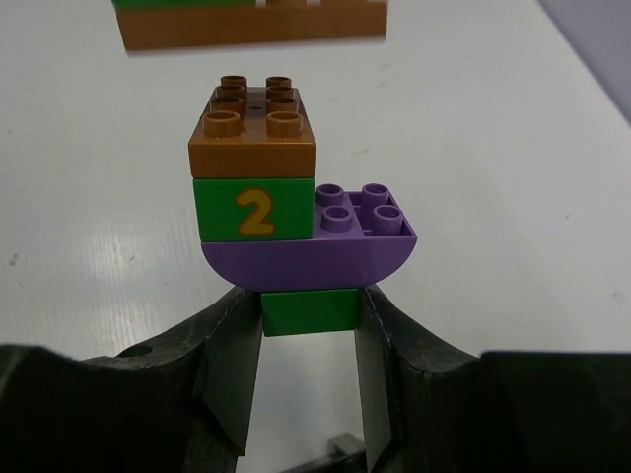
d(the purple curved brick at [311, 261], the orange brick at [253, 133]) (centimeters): 4
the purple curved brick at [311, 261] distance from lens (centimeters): 11
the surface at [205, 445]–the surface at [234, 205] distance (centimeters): 5
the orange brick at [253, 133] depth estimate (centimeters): 10
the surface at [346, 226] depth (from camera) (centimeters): 11
